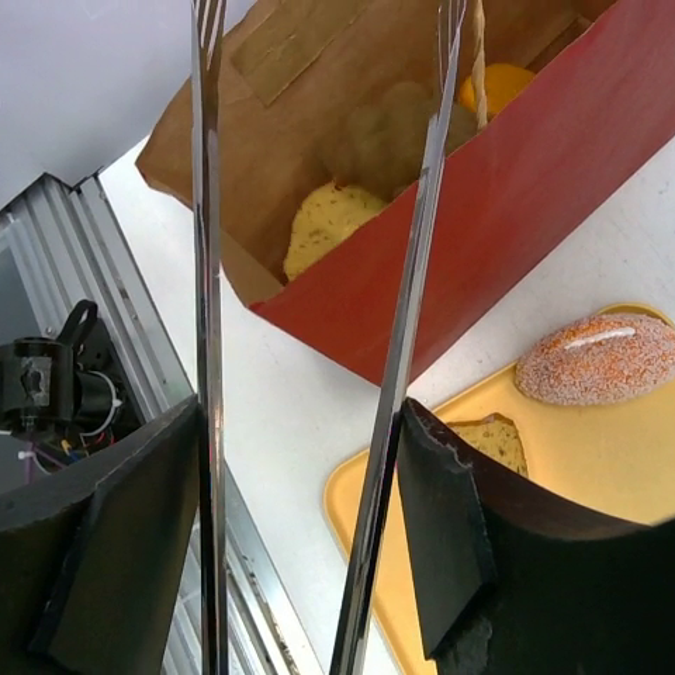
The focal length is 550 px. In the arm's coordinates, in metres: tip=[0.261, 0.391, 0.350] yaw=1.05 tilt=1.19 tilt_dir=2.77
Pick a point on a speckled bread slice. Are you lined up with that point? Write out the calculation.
Speckled bread slice: pixel (603, 359)
Spot straight below the gripper: (454, 472)
Error right in the image ≈ 0.113 m
Error up in the image ≈ 0.072 m
Image right, in the arm's axes = (cos(yaw), sin(yaw)) = (cos(1.05), sin(1.05)) = (0.498, 0.867)
Image up, in the arm's axes = (-sin(yaw), cos(yaw)) = (-0.867, 0.498)
Move = error right × image right + error up × image up = 0.113 × (0.498, 0.867) + 0.072 × (-0.867, 0.498) = (-0.006, 0.134) m
Goal = tip + move = (0.261, 0.391) + (-0.006, 0.134) = (0.255, 0.525) m
Length of the move = √((-0.006)² + 0.134²) = 0.134 m
Lined up (within 0.02 m)? 0.134 ≥ 0.02, so no
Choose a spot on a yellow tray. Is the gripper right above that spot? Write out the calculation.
Yellow tray: pixel (672, 450)
Spot straight below the gripper: (454, 472)
Error right in the image ≈ 0.159 m
Error up in the image ≈ 0.013 m
Image right, in the arm's axes = (cos(yaw), sin(yaw)) = (cos(1.05), sin(1.05)) = (0.498, 0.867)
Image up, in the arm's axes = (-sin(yaw), cos(yaw)) = (-0.867, 0.498)
Move = error right × image right + error up × image up = 0.159 × (0.498, 0.867) + 0.013 × (-0.867, 0.498) = (0.068, 0.144) m
Goal = tip + move = (0.261, 0.391) + (0.068, 0.144) = (0.329, 0.535) m
Length of the move = √(0.068² + 0.144²) = 0.159 m
Lined up (within 0.02 m)? 0.159 ≥ 0.02, so no
